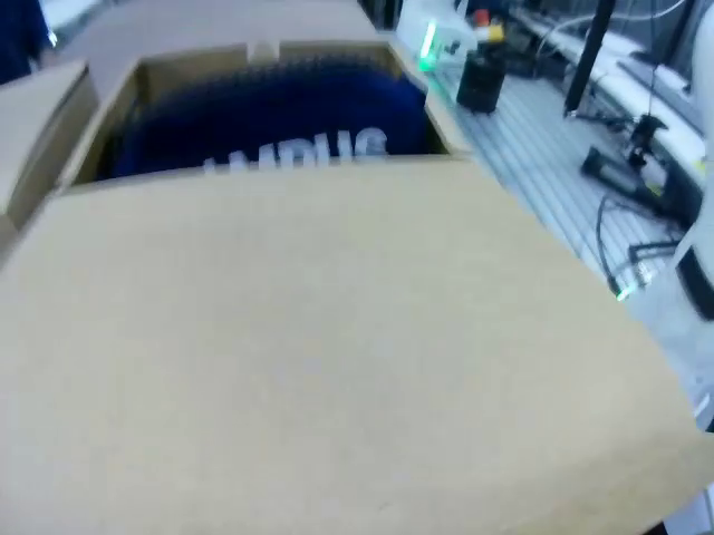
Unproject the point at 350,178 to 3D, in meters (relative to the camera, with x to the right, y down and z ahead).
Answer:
(-0.003, -0.043, 0.181)

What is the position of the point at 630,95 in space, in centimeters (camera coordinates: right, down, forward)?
(57.0, -37.1, 64.8)

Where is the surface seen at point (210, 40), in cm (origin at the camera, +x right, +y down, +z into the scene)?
(-21.6, -34.3, 50.1)

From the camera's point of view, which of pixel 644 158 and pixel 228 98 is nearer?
pixel 228 98

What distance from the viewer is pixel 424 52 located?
0.785 metres

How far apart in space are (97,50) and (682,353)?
846 millimetres

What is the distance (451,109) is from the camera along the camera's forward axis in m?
0.692

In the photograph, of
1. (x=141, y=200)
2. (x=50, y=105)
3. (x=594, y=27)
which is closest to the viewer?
(x=141, y=200)

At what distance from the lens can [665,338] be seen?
0.792ft

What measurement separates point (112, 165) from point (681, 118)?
0.980 meters

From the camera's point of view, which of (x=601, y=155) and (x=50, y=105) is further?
(x=601, y=155)

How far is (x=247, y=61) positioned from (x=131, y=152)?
0.158 m

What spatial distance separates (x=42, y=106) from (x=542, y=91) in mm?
933

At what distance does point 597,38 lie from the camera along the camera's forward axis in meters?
0.432

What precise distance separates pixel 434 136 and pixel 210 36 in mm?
479

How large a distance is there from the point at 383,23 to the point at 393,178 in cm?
210.4

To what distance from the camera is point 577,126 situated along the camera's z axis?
2.370 feet

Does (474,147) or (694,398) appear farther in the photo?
(474,147)

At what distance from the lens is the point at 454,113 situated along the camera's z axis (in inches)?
27.01

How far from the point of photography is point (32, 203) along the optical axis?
0.636 ft

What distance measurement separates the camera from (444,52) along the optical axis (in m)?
0.773

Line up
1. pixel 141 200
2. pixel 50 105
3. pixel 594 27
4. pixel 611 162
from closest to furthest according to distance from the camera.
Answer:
pixel 141 200 → pixel 50 105 → pixel 594 27 → pixel 611 162

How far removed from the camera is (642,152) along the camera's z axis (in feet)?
2.050
